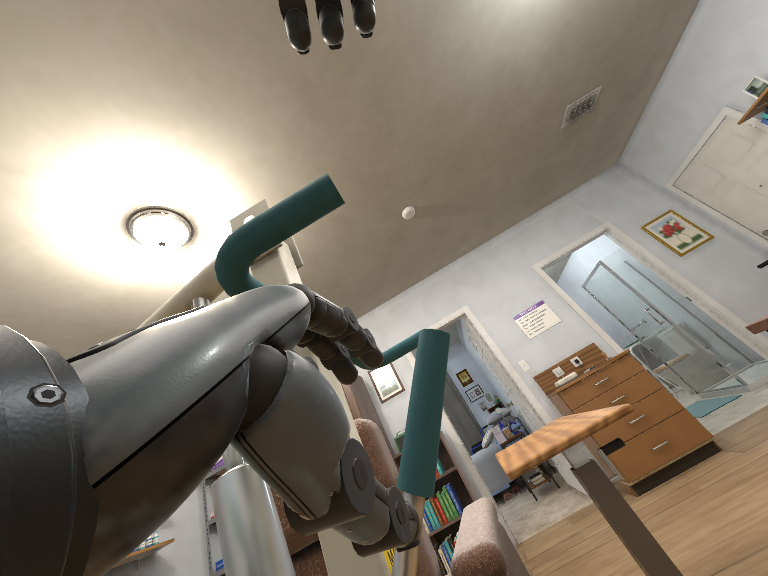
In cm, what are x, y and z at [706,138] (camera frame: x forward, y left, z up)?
(278.2, -315.5, 146.3)

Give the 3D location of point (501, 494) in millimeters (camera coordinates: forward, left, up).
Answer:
(4514, -1865, -3278)

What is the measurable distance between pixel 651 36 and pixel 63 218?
450.7 centimetres

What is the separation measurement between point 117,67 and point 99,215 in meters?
0.833

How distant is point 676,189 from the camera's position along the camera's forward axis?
10.746 feet

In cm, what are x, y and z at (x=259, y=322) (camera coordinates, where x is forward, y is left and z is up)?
(8.8, 3.8, -1.1)

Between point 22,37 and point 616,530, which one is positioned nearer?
point 616,530

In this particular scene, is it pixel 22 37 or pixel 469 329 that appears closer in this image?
pixel 22 37

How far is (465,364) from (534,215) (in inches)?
155.87

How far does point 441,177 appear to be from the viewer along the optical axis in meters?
2.598

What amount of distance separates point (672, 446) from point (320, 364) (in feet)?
10.154

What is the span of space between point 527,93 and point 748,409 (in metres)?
3.400

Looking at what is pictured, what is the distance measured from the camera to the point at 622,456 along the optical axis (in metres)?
2.213

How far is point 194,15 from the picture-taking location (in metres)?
1.243

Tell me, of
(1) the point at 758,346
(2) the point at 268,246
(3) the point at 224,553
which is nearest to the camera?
(2) the point at 268,246

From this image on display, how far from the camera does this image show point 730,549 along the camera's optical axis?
1.272m

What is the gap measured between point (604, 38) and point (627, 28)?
0.224 metres

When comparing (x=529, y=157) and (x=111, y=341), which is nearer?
(x=111, y=341)

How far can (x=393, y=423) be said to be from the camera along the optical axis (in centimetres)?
319.0

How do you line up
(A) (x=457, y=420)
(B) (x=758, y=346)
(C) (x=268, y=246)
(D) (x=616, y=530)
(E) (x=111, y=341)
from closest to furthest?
(E) (x=111, y=341), (C) (x=268, y=246), (D) (x=616, y=530), (B) (x=758, y=346), (A) (x=457, y=420)

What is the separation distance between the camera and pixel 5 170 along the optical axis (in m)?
1.351

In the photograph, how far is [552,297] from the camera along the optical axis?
10.770ft

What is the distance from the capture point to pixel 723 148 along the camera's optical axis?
2.713 m
